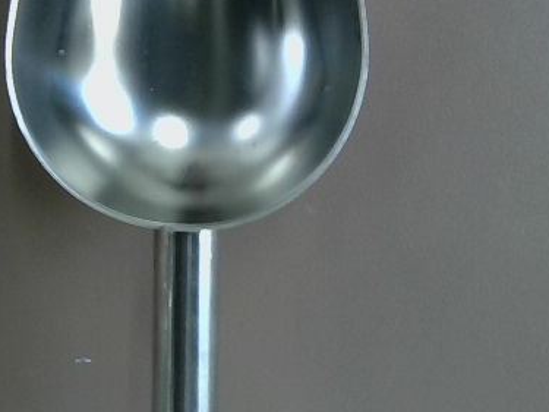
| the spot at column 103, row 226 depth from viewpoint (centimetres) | 23.2 |
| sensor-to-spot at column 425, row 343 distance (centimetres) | 25.2 |
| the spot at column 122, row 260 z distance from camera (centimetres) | 23.6 |
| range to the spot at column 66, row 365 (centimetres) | 24.3 |
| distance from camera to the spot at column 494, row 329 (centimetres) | 25.3 |
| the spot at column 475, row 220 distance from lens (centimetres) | 24.3 |
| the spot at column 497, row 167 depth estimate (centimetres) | 23.9 |
